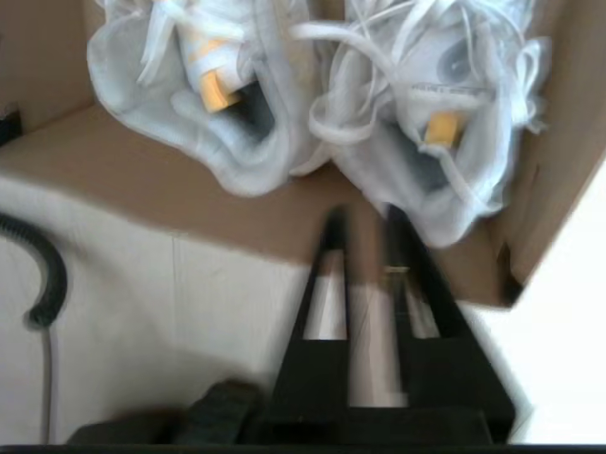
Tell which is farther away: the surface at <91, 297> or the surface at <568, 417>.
the surface at <91, 297>
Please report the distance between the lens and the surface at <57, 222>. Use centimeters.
41.5 centimetres
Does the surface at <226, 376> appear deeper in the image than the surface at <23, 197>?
yes
